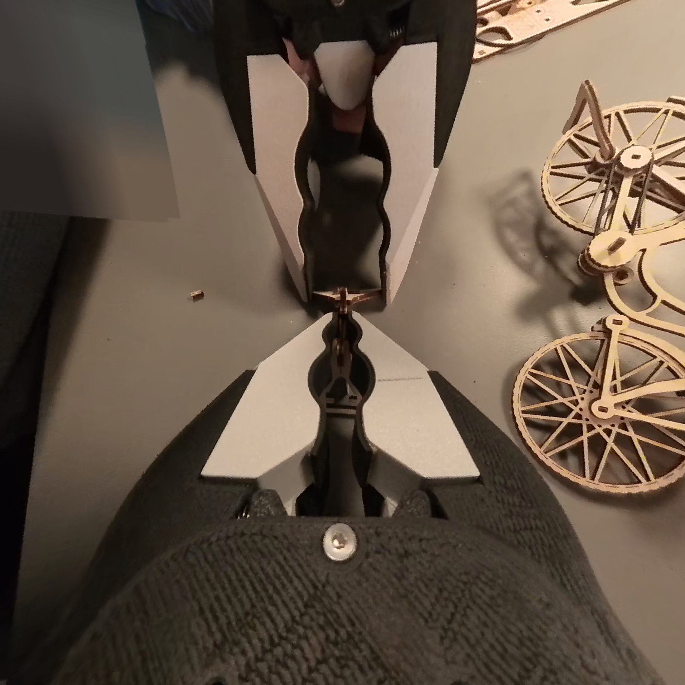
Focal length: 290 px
> Do you think the spot at pixel <345, 224> or the spot at pixel <604, 371> is closer to the camera?
1. the spot at pixel <604, 371> 2. the spot at pixel <345, 224>
1
> Do you think the spot at pixel <305, 111> or the spot at pixel <667, 283> is closer to the camera?
1. the spot at pixel <667, 283> 2. the spot at pixel <305, 111>
2
> Do you think the spot at pixel <317, 157> or the spot at pixel <582, 325> is closer to the camera?
1. the spot at pixel <317, 157> 2. the spot at pixel <582, 325>
2
> What's the range from the camera to the spot at pixel <520, 390>?
1. 0.242 m 2. 0.135 m 3. 0.075 m 4. 0.041 m
2
> Determine the distance from the spot at pixel <604, 371> to the spot at pixel <667, 283>.
1. 0.110 m 2. 0.073 m
2
> Give the 3D distance separating the spot at pixel <520, 390> and the spot at pixel <317, 157>.
1. 0.855 m 2. 0.399 m 3. 0.187 m
3
> Kindly provide the distance between the spot at pixel <582, 325> and the spot at pixel <345, 224>.
1. 0.139 m 2. 0.098 m
1
